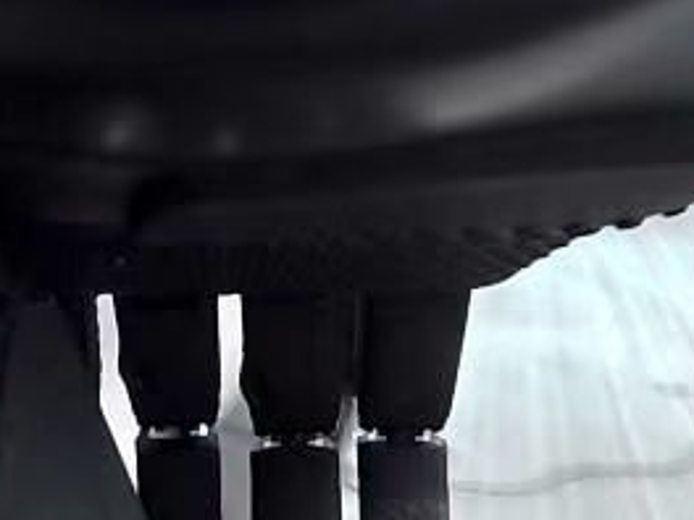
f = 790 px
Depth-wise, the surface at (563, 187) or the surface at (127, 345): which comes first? surface at (563, 187)
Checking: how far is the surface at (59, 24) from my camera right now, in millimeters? 50
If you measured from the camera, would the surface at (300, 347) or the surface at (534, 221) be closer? surface at (534, 221)
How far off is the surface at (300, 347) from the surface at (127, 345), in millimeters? 30
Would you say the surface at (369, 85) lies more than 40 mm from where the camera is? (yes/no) yes
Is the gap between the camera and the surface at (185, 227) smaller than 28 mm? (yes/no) no
